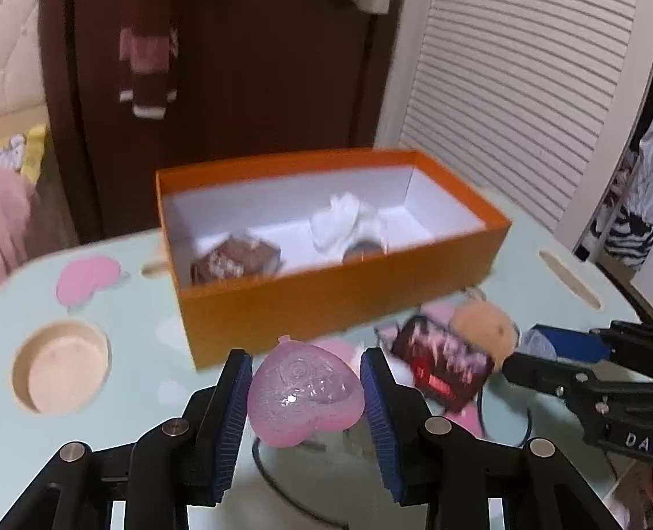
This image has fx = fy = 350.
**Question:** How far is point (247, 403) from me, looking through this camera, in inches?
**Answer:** 4.1 in

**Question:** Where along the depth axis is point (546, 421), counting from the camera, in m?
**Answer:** 0.190 m

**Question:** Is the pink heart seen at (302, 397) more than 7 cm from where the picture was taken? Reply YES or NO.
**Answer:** YES

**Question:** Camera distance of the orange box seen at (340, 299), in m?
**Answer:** 0.204 m

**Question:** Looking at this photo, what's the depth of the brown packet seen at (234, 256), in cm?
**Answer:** 24.0 cm

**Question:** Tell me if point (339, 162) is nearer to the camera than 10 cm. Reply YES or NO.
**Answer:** NO

